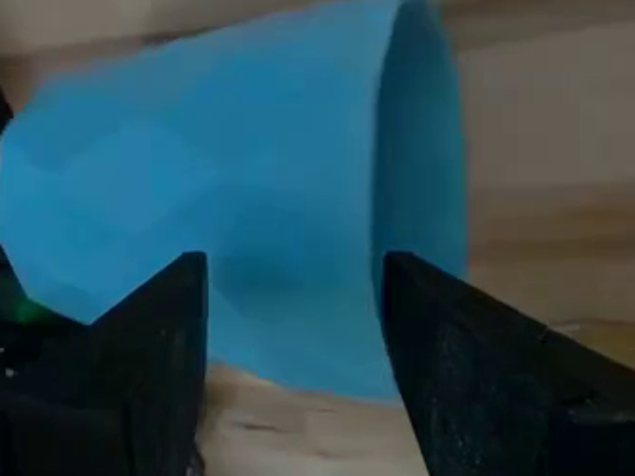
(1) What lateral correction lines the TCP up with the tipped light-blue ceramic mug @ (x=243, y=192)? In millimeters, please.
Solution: Best guess: 11 millimeters to the left.
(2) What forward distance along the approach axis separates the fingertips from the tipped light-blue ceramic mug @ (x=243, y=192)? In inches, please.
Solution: That'd be 0.3 inches.
